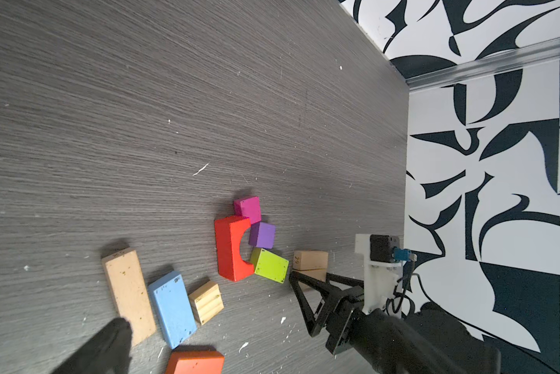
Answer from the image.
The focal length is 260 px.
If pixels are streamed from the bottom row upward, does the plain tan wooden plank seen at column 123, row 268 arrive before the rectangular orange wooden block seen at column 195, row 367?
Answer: No.
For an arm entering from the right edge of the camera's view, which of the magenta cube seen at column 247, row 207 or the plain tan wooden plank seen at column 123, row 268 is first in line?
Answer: The magenta cube.
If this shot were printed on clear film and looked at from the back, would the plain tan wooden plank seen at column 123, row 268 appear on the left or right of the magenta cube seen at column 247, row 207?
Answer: Right.
